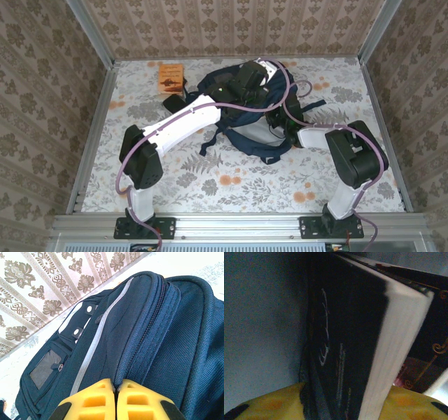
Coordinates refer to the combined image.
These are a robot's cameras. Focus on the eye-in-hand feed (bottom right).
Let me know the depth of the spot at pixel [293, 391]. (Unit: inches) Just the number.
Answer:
3.0
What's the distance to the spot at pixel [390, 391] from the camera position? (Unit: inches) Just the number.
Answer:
2.9
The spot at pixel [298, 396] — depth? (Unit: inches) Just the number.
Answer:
2.9
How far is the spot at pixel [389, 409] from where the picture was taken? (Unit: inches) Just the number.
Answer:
2.4
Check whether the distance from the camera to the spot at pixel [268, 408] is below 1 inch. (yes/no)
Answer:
no
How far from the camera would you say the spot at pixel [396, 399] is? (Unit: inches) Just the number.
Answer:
2.6
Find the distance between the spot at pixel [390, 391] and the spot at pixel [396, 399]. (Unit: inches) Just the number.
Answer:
0.2
